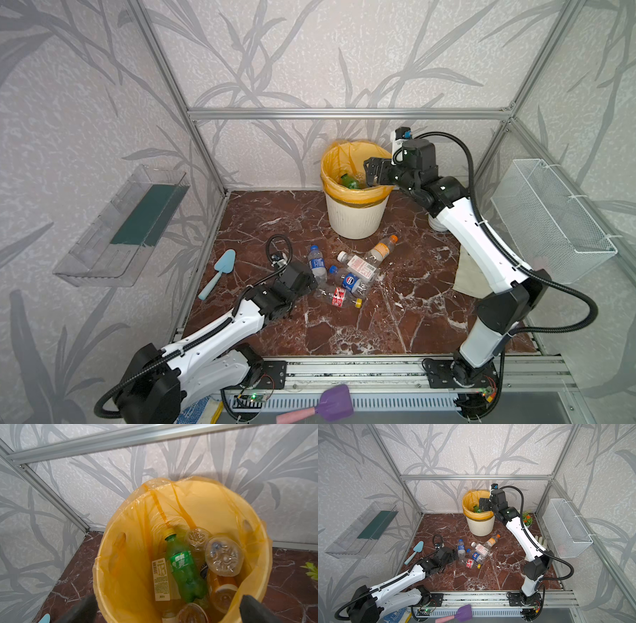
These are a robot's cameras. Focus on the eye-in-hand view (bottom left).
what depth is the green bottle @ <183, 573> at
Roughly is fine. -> 328 mm
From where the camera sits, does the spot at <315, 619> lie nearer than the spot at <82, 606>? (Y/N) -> N
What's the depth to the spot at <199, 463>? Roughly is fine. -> 363 mm
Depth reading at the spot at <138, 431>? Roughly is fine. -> 325 mm
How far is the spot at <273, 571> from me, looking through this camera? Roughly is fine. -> 416 mm
